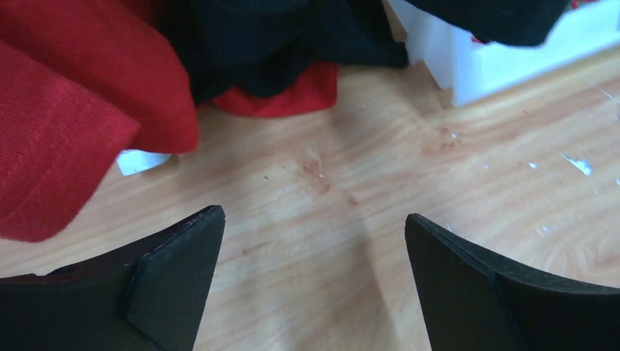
Distance of the surface at 120,224 from the lens? (Unit: cm)
Answer: 22.2 cm
Relative to the camera, is the surface at 183,187 nearer than the surface at 558,261?
Answer: No
Estimate the distance from the camera to the surface at 50,110. (Unit: cm)
Answer: 7.8 cm
Could you estimate how far the surface at 305,74 is from the camera? (Unit: cm)
Answer: 22.2 cm
What's the camera depth reading for the surface at 307,171? (Unit: cm)
Answer: 21.5 cm
How far off is the surface at 305,74 from the surface at 558,261? (Unit: cm)
Answer: 19.4 cm
How far away from the viewer does the surface at 411,190 sit? (Unit: cm)
Answer: 20.2 cm
